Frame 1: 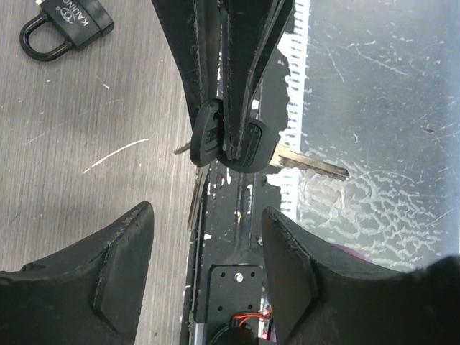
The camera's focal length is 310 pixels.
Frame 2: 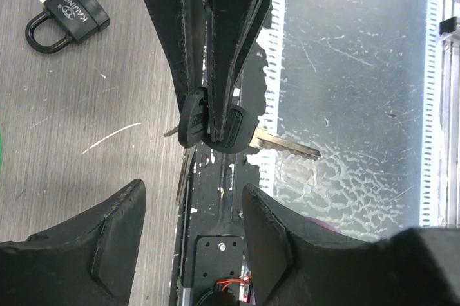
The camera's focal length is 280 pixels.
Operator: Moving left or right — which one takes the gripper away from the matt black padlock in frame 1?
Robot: Right.
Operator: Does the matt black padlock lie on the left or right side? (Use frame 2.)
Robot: Left.
